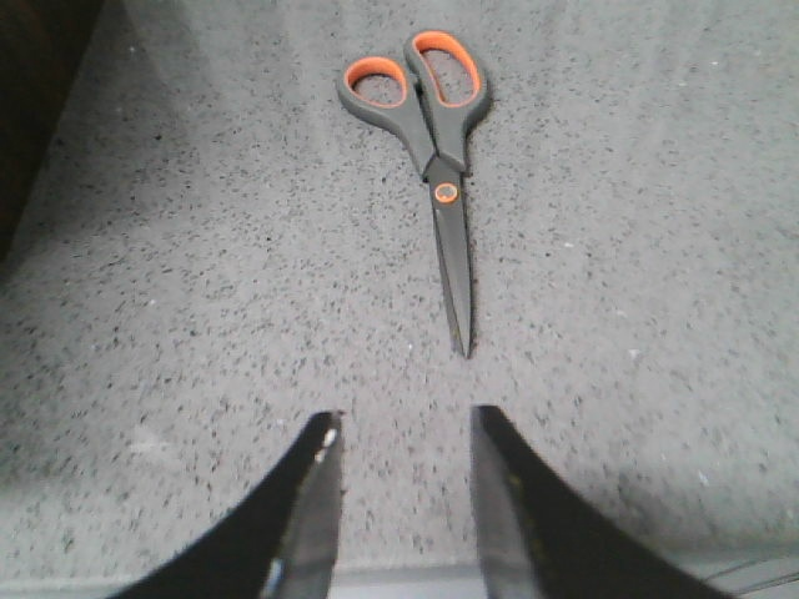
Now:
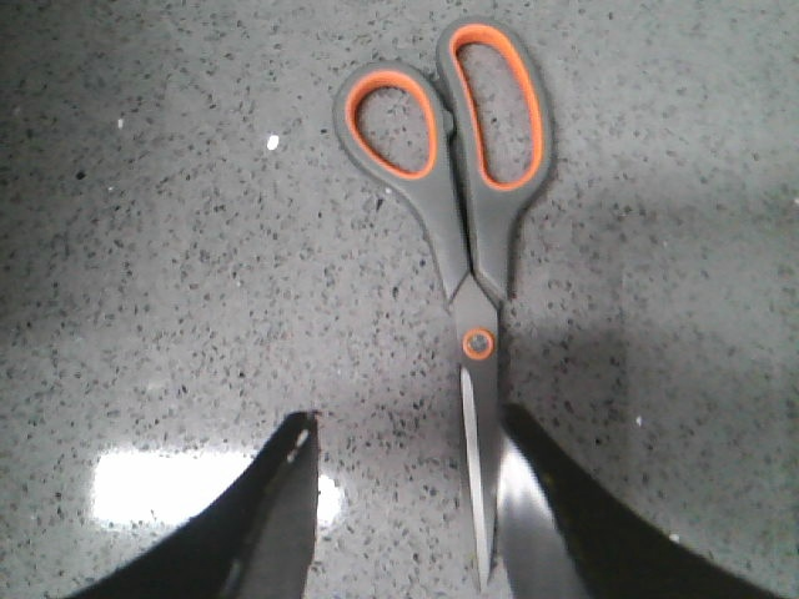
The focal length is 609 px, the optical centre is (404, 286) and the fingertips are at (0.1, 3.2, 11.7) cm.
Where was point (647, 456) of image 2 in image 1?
[588, 260]
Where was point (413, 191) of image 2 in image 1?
[392, 113]
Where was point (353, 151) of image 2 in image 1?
[349, 98]
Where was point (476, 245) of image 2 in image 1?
[439, 138]
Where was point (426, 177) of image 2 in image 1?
[400, 105]
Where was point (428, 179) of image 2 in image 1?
[402, 106]
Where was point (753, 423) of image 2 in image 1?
[667, 232]
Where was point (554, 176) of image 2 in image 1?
[493, 108]
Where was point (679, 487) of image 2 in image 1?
[618, 277]
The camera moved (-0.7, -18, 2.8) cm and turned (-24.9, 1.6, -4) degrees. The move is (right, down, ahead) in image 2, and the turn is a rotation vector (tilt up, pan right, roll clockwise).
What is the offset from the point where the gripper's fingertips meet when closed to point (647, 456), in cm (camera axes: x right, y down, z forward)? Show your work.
Same point in image 1: (588, 260)
Lens distortion: small
Without the rotation = (588, 260) rotated by (24.9, -1.6, 4) degrees = (601, -12)
Disparity in y = -12 - 456 = -468 px
Pixels from centre = -12 - 286 = -298 px
Depth = (focal length · move down - pixels from centre · move ahead) / disparity = (609 · (-18) - (-298) · 2.8) / (-468) = (-10962 - (-834.4)) / (-468) = -10127.6 / (-468) = 21.6 cm
Right of the camera = (x - centre x) · depth / focal length = (647 - 404) · 21.6 / 609 = 8.6 cm
Down from the camera = (y - centre y) · depth / focal length = (456 - 286) · 21.6 / 609 = 6.0 cm
From the fingertips = (right, down, depth) - fingertips = (8.6, 6.0, 21.6) - (0.1, 3.2, 11.7) = (8.5, 2.8, 9.9) cm
Is that point where the fingertips would close? no
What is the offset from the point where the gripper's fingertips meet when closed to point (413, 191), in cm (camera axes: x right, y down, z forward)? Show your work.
Same point in image 1: (392, 113)
Lens distortion: small
Without the rotation = (392, 113) rotated by (24.9, -1.6, 4) degrees = (396, -240)
Disparity in y = -240 - 191 = -431 px
Pixels from centre = -240 - 286 = -526 px
Depth = (focal length · move down - pixels from centre · move ahead) / disparity = (609 · (-18) - (-526) · 2.8) / (-431) = (-10962 - (-1472.8)) / (-431) = -9489.2 / (-431) = 22.0 cm
Right of the camera = (x - centre x) · depth / focal length = (413 - 404) · 22.0 / 609 = 0.3 cm
Down from the camera = (y - centre y) · depth / focal length = (191 - 286) · 22.0 / 609 = -3.4 cm
From the fingertips = (right, down, depth) - fingertips = (0.3, -3.4, 22.0) - (0.1, 3.2, 11.7) = (0.2, -6.6, 10.3) cm
Is that point where the fingertips would close? no
